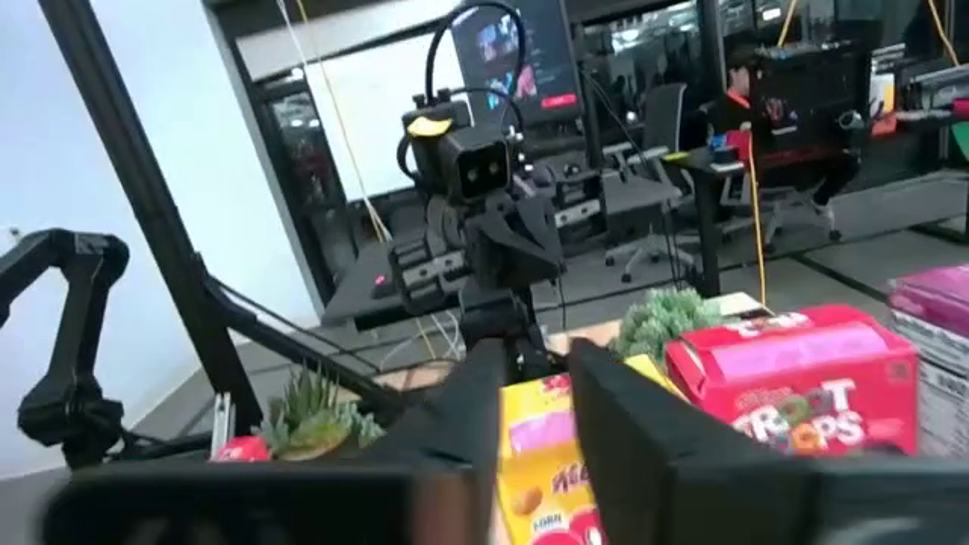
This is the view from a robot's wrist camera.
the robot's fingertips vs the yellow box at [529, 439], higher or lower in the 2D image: higher
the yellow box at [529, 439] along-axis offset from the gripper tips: 1.5 inches
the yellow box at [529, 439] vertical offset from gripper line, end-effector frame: down by 2.1 inches
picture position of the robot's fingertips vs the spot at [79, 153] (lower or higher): lower
